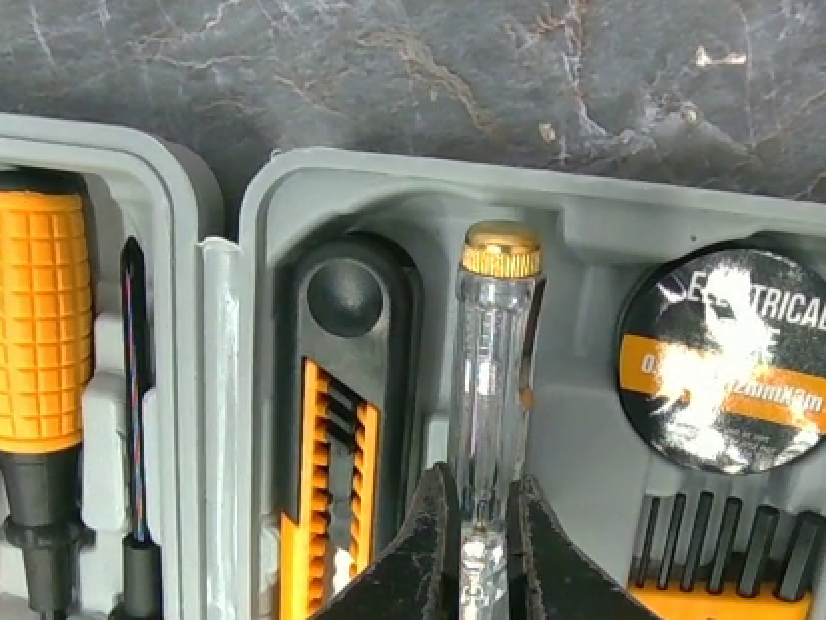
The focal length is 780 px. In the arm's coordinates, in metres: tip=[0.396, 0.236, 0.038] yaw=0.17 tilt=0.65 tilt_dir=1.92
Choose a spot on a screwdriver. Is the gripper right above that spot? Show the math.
Screwdriver: at (28, 294)
Spot straight below the gripper: (501, 454)
Offset right in the picture ≈ -0.089 m
Offset up in the picture ≈ 0.039 m
Picture right, in the arm's axes = (cos(yaw), sin(yaw)) = (cos(0.17), sin(0.17)) = (0.986, 0.169)
Picture up, in the arm's axes = (-sin(yaw), cos(yaw)) = (-0.169, 0.986)
Move = offset right × picture right + offset up × picture up = -0.089 × (0.986, 0.169) + 0.039 × (-0.169, 0.986) = (-0.094, 0.023) m
New position = tip + move = (0.396, 0.236) + (-0.094, 0.023) = (0.302, 0.259) m
Distance to move = √((-0.094)² + 0.023²) = 0.097 m
Lined up (within 0.02 m)? 0.097 ≥ 0.02, so no
